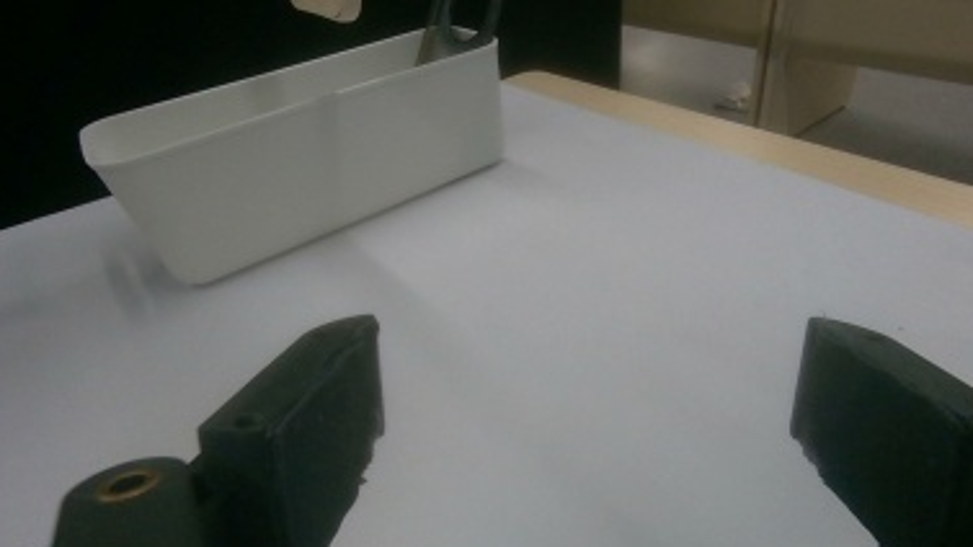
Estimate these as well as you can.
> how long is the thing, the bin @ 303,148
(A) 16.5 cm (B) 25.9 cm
(B) 25.9 cm
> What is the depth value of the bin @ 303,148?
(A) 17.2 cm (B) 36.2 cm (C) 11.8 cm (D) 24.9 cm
(B) 36.2 cm
